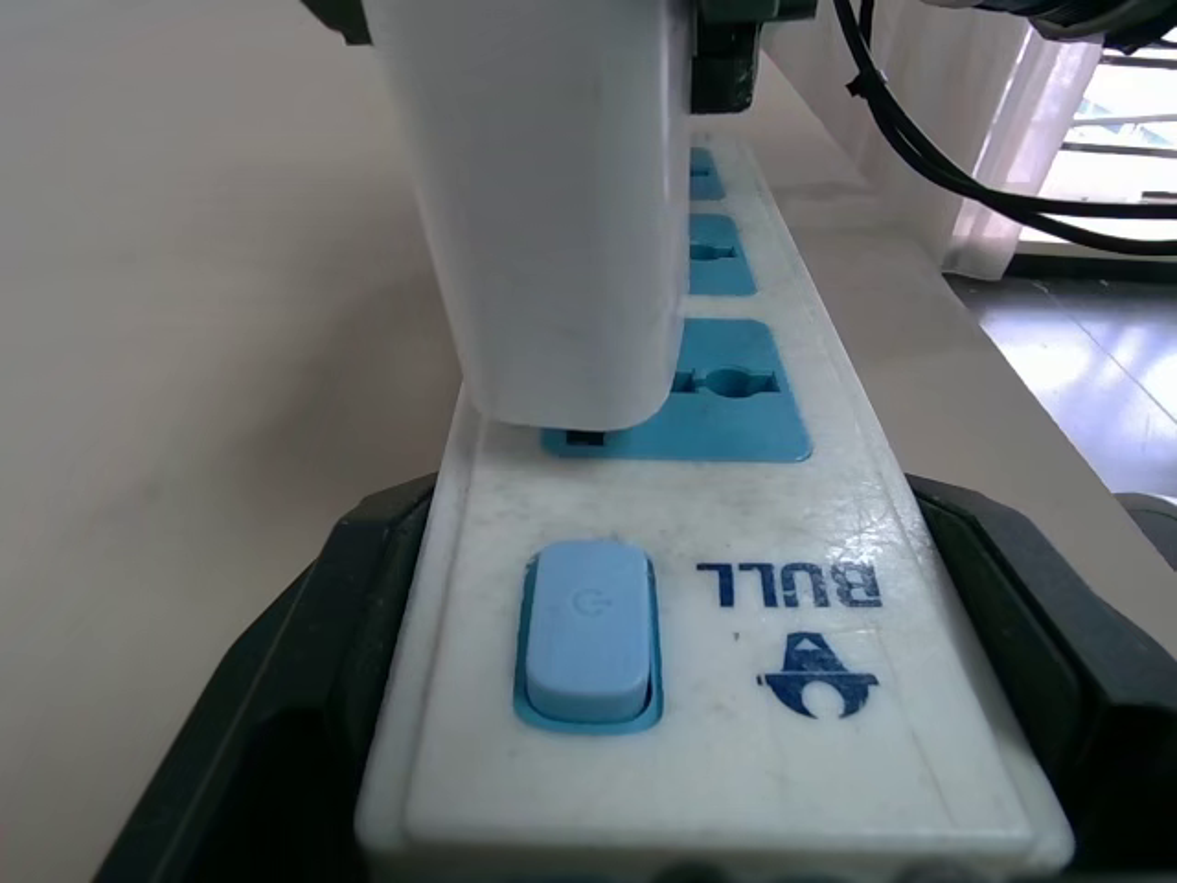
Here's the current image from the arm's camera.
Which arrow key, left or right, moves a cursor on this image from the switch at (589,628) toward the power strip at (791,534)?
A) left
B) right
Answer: B) right
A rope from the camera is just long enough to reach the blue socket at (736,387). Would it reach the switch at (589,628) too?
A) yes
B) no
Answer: A) yes
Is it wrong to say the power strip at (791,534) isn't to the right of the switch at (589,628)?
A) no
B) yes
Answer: B) yes
